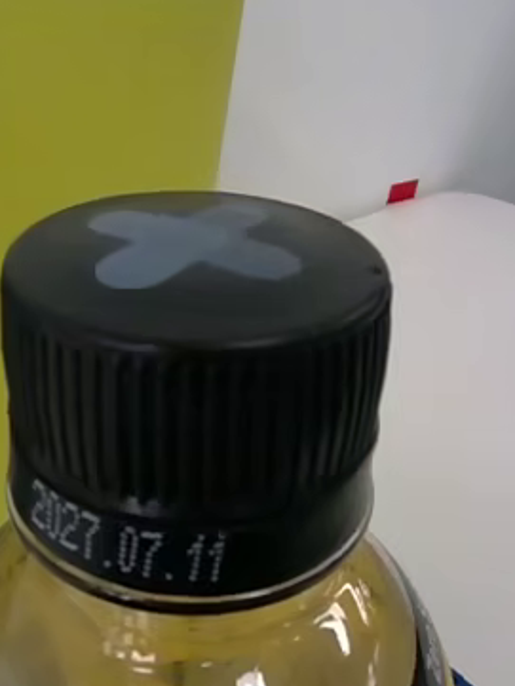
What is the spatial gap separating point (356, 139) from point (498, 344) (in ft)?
0.77

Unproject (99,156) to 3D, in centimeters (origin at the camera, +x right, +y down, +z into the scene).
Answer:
(-5.1, -5.9, 24.1)

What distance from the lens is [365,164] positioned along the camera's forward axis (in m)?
0.66

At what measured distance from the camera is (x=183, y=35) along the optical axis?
0.795 ft

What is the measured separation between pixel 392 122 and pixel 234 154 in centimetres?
18.1

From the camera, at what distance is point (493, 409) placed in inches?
16.72

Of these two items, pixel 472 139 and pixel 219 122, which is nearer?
pixel 219 122

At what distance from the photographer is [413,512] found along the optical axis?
34.3cm

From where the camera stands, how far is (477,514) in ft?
1.14

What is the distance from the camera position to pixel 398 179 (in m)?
0.70

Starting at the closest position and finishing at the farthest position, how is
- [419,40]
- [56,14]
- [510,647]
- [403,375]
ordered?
1. [56,14]
2. [510,647]
3. [403,375]
4. [419,40]

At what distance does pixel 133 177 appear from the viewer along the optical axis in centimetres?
25.4

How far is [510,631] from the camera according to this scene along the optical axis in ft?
0.94

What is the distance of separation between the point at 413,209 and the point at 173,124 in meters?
0.48

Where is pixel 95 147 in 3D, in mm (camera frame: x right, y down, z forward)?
(-51, -61, 238)

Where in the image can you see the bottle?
(192,567)

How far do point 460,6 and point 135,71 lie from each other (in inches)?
19.58

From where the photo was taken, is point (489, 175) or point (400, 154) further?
point (489, 175)
